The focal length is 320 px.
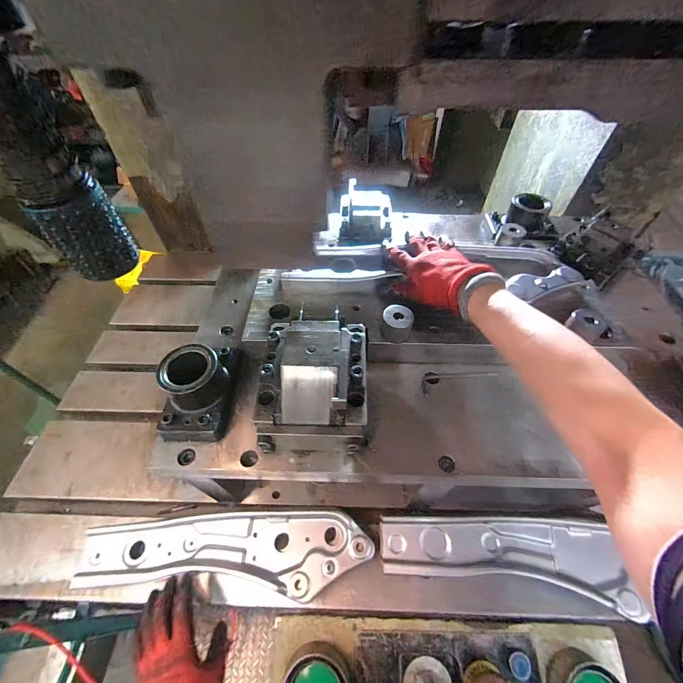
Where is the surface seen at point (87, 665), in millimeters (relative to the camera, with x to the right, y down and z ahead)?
(-615, 784, 769)

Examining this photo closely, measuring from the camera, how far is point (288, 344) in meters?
0.364

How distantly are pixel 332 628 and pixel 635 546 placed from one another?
0.445 meters

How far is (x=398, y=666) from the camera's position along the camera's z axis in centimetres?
45.2

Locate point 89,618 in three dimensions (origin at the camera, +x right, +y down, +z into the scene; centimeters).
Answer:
(-63.0, 69.2, 79.3)

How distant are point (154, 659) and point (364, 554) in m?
0.280

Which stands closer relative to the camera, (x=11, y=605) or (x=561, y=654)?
(x=561, y=654)

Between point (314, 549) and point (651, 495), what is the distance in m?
0.427

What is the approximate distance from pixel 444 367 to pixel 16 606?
846 millimetres

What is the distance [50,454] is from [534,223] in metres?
1.020

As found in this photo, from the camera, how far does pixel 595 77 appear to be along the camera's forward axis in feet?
2.453

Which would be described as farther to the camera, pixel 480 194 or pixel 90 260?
pixel 480 194

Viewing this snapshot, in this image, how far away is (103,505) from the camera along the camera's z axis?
1.957 feet

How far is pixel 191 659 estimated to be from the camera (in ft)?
1.237

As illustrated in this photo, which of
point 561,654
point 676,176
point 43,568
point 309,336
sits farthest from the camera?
point 676,176

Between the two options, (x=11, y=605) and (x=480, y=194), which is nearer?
(x=11, y=605)

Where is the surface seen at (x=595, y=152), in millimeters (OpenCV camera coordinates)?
(604, -450, 756)

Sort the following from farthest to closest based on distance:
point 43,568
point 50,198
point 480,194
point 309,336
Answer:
1. point 480,194
2. point 43,568
3. point 309,336
4. point 50,198

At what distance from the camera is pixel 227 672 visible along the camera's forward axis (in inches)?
22.68

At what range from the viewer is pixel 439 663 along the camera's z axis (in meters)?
0.454

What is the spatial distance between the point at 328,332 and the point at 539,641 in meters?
0.546

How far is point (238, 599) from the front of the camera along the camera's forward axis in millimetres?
489

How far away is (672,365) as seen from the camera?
0.448 metres
